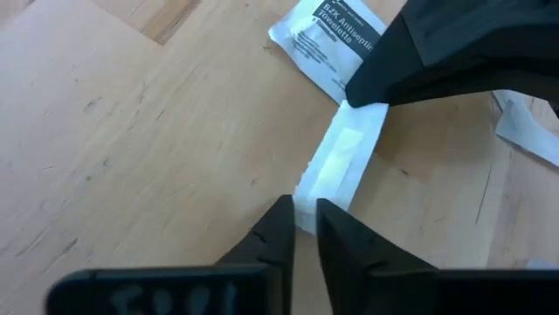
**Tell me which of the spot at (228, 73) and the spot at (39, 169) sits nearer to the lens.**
spot at (39, 169)

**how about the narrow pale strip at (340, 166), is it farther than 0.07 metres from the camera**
yes

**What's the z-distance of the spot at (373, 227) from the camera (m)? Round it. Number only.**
0.12

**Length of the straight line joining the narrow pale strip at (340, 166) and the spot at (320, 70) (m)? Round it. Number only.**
0.05

